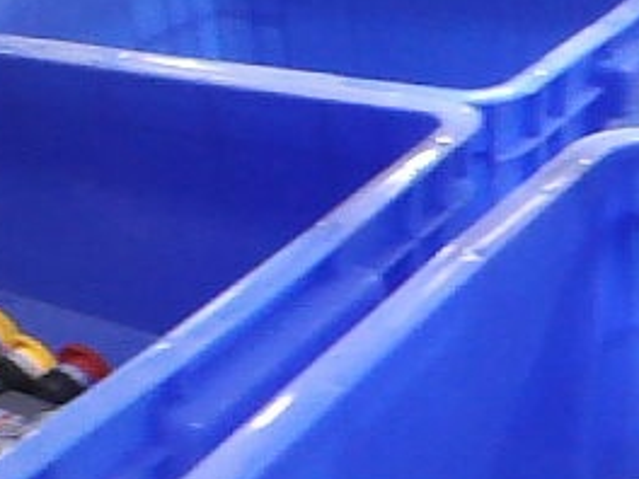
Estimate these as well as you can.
Query: Between the point at [388, 303] and the point at [66, 395], how much farther out is the latter?
Result: about 0.224 metres
Query: What's the depth of the point at [68, 424] in this frame?
Result: about 0.316 metres
Query: which of the point at [543, 385] and the point at [291, 76] does the camera see from farther away
Result: the point at [291, 76]
Query: Depth to the point at [386, 262], please.
Result: about 0.439 metres
Query: Compute the depth of the point at [514, 354] in camera coordinates.
Result: about 0.406 metres
Query: What's the straight distance from the point at [66, 395] over to the point at [388, 303]?
Result: about 0.273 metres
Query: Calculate the distance from the point at [68, 424] to the point at [543, 385].
Result: about 0.191 metres
